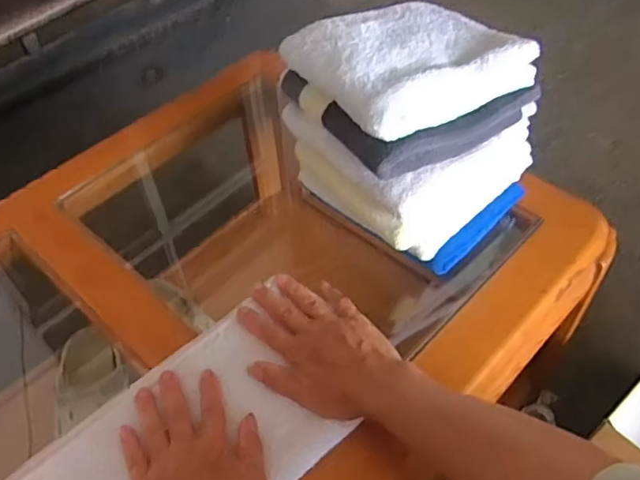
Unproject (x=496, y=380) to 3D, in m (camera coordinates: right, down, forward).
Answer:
(0.165, 0.132, 0.546)

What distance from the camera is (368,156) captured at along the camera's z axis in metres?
0.513

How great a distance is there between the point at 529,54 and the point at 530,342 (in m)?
0.265

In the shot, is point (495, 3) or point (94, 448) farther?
point (495, 3)

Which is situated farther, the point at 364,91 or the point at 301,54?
the point at 301,54

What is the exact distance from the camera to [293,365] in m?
0.496

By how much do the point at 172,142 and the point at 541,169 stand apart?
82.3 cm

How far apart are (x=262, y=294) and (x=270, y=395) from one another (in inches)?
4.16

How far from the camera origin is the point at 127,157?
771 millimetres

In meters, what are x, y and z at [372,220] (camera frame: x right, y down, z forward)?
(0.050, -0.018, 0.559)

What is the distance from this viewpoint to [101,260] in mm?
619

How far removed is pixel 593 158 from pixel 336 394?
904mm

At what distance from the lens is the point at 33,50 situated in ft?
3.852

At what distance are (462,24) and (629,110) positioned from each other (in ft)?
3.770

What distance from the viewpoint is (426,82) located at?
48.8 cm

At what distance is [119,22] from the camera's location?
128.1 centimetres

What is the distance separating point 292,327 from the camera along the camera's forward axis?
529 millimetres

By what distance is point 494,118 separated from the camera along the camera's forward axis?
0.547 meters

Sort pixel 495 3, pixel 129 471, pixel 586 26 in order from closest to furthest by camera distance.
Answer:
pixel 129 471 < pixel 586 26 < pixel 495 3

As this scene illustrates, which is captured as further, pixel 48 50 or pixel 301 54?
pixel 48 50

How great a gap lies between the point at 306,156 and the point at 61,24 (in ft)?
2.668

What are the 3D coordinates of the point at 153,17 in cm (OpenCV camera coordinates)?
(-38.7, -51.3, 136.4)

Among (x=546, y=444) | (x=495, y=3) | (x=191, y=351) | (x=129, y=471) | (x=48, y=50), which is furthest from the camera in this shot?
(x=495, y=3)
